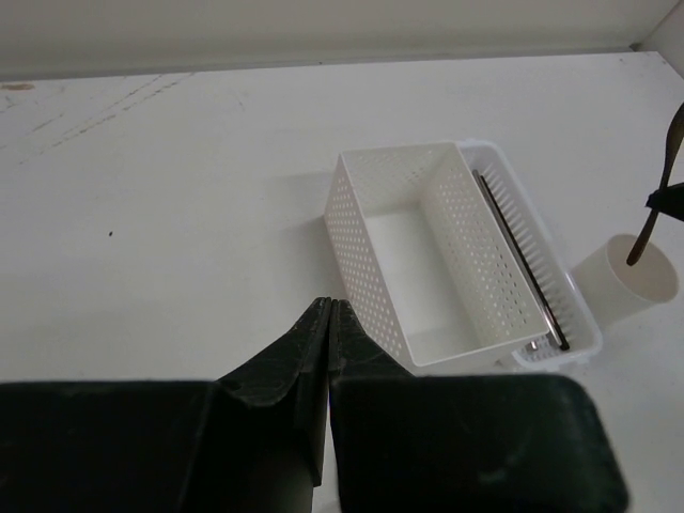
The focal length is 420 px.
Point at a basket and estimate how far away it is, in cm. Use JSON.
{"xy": [438, 289], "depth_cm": 43.4}
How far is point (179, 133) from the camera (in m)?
0.466
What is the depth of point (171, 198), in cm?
42.5
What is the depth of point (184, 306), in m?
0.375
